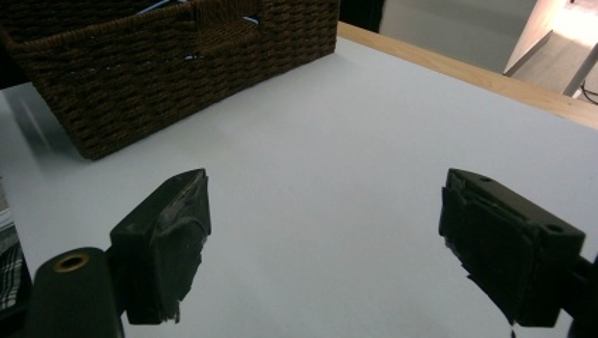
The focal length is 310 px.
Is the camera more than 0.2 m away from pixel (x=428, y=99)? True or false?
true
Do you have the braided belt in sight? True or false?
false
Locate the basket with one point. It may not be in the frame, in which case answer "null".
(x=177, y=64)
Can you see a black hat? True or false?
false
